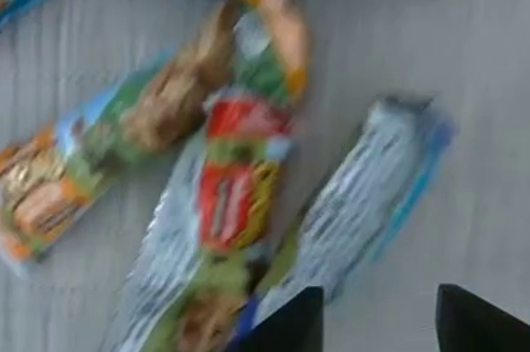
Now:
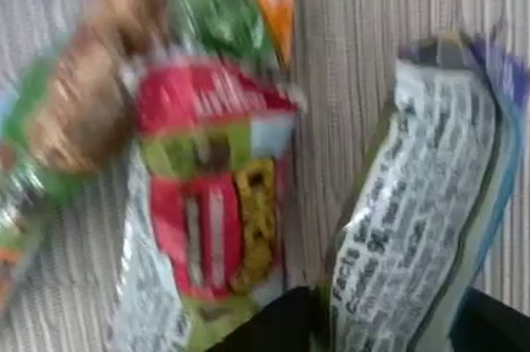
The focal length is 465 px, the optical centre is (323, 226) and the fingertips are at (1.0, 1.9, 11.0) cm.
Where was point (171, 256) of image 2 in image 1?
[200, 217]
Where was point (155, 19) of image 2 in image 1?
[221, 69]
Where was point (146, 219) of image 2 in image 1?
[192, 189]
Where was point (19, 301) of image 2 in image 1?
[70, 235]
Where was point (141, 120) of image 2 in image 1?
[204, 128]
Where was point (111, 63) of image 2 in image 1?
[189, 89]
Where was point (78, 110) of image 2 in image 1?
[160, 113]
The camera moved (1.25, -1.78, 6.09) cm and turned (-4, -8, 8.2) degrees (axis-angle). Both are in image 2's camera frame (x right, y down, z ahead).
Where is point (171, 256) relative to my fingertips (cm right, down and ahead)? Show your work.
Same point in image 1: (200, 217)
Lens distortion: small
With the camera's turn undone = (200, 217) rotated by (4, 8, -8.2) degrees = (265, 198)
Parallax in x = 265 - 171 = 94 px
Pixels from centre = 265 - 323 = -58 px
Depth = (focal length × move right - pixels from centre × move ahead) / parallax = (465 × 1.25 - (-58) × 6.09) / 94 = (581.25 - (-353.22)) / 94 = 934.47 / 94 = 9.9 cm
Right of the camera = (x - centre x) × depth / focal length = (171 - 323) × 9.9 / 465 = -3.2 cm
Down from the camera = (y - centre y) × depth / focal length = (256 - 226) × 9.9 / 465 = 0.6 cm
Offset = (right, down, depth) - fingertips = (-3.2, 0.6, 9.9) - (1.0, 1.9, 11.0) = (-4.2, -1.3, -1.1) cm
Would the fingertips close on that exact spot? maybe
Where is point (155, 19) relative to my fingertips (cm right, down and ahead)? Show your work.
Same point in image 1: (221, 69)
Lens distortion: small
With the camera's turn undone = (221, 69) rotated by (4, 8, -8.2) degrees = (262, 48)
Parallax in x = 262 - 155 = 107 px
Pixels from centre = 262 - 323 = -61 px
Depth = (focal length × move right - pixels from centre × move ahead) / parallax = (465 × 1.25 - (-61) × 6.09) / 107 = (581.25 - (-371.49)) / 107 = 952.74 / 107 = 8.9 cm
Right of the camera = (x - centre x) × depth / focal length = (155 - 323) × 8.9 / 465 = -3.2 cm
Down from the camera = (y - centre y) × depth / focal length = (19 - 226) × 8.9 / 465 = -4.0 cm
Offset = (right, down, depth) - fingertips = (-3.2, -4.0, 8.9) - (1.0, 1.9, 11.0) = (-4.2, -5.9, -2.1) cm
Would the fingertips close on that exact spot? no
